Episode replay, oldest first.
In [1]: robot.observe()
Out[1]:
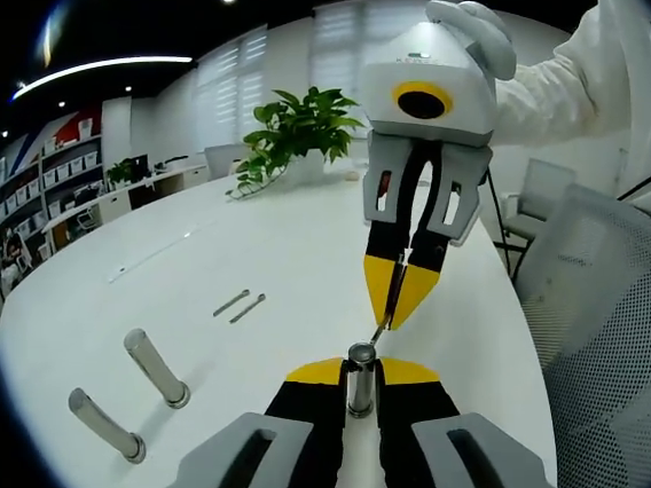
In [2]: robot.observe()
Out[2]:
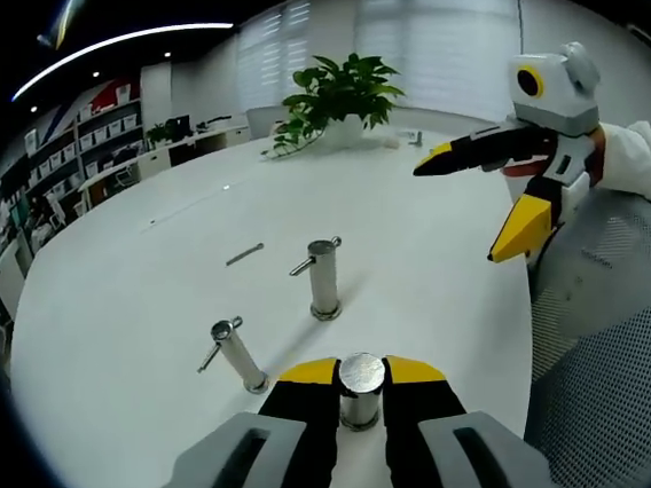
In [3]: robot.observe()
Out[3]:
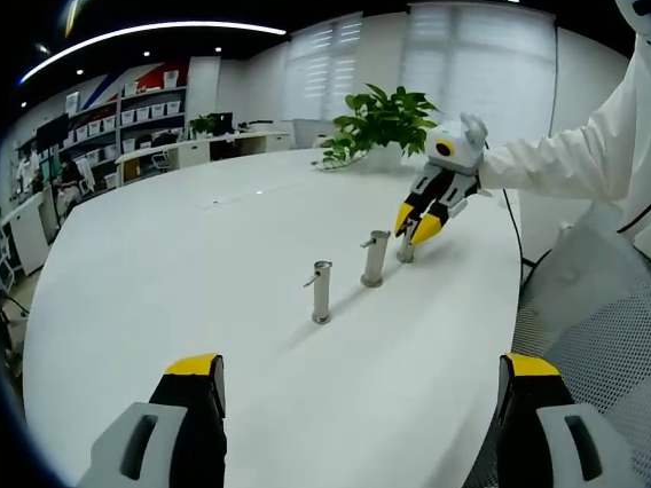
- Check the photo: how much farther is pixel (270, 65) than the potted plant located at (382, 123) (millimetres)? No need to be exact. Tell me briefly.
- The gap is 3129mm.
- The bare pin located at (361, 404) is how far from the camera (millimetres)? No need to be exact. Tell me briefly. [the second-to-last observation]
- It's about 92mm away.
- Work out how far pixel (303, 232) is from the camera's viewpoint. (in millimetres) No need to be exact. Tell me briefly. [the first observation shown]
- 435mm from the camera.
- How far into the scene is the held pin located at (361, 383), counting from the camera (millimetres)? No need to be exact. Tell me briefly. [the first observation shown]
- Roughly 116mm from the viewpoint.
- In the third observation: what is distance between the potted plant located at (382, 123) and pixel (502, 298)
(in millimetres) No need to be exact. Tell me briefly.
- I'd say 750mm.
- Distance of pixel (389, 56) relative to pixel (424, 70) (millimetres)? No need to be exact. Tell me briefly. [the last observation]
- roughly 549mm
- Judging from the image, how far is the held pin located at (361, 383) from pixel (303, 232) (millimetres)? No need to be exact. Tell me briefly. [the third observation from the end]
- About 338mm.
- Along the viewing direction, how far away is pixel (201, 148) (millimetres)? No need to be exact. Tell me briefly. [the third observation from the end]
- It's about 3549mm away.
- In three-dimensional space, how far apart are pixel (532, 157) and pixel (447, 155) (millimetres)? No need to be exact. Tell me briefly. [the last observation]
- 165mm
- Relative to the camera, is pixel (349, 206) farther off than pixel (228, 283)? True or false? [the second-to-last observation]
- True
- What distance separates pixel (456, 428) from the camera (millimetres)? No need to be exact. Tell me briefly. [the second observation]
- Depth: 46mm.
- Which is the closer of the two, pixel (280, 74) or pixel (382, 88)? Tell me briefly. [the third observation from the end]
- I'd say pixel (382, 88).
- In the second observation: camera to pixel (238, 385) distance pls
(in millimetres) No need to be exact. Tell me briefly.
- Estimated at 144mm.
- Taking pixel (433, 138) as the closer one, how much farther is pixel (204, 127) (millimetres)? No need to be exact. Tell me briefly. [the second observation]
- Close to 2063mm.
